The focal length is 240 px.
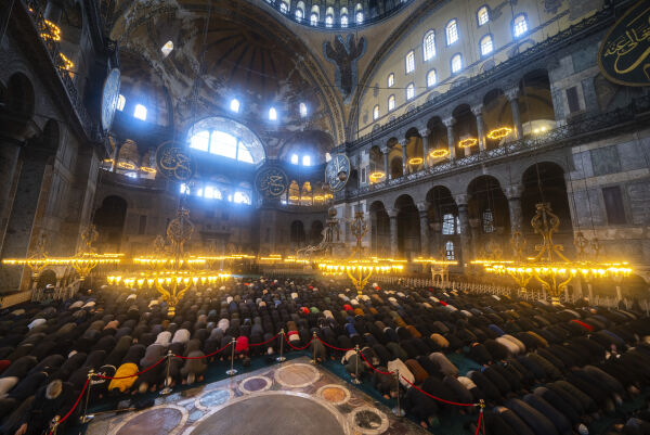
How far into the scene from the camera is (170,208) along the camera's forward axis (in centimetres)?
1894

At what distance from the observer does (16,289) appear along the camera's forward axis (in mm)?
7801

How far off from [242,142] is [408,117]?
17.0 meters

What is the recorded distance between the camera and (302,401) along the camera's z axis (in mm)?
3549

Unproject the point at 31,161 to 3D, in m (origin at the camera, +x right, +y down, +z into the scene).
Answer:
(-10.40, -2.00, 8.44)

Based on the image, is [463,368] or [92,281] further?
[92,281]

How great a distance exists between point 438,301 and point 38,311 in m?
11.9

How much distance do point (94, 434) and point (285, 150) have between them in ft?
85.2

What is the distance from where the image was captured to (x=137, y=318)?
622 cm

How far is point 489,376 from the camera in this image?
363 cm

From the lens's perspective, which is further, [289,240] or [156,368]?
[289,240]

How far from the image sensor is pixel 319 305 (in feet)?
25.3

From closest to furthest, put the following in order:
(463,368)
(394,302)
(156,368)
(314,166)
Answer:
(156,368) → (463,368) → (394,302) → (314,166)

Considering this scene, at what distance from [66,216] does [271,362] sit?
11964mm

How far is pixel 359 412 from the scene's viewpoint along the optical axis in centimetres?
336

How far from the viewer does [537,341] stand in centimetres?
498

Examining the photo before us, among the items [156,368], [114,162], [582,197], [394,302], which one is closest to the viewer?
[156,368]

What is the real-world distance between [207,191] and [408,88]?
65.2 ft

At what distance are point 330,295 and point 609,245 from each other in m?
11.1

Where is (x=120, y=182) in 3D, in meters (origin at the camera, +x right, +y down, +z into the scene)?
(-14.70, -2.50, 17.11)

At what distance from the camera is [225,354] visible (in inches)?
190

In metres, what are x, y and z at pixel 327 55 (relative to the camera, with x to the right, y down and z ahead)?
(0.25, -15.15, 22.30)

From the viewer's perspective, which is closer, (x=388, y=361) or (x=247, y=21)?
(x=388, y=361)
